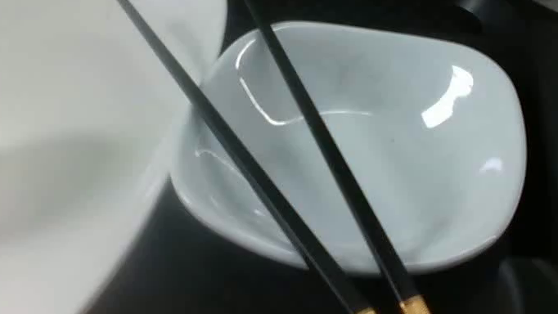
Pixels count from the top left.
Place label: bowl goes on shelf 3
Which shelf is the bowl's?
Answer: Shelf 3
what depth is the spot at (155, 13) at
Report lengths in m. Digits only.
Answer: 0.348
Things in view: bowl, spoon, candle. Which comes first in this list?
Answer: Bowl
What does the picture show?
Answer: Two dark sticks with light brown ends cross in front of a shiny white bowl on a dark surface, with a blurry white object at the left.
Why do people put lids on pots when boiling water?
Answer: A lid traps heat so the water boils faster.
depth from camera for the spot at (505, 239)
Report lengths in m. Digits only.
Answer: 0.275
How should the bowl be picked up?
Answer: Gently, by its rim
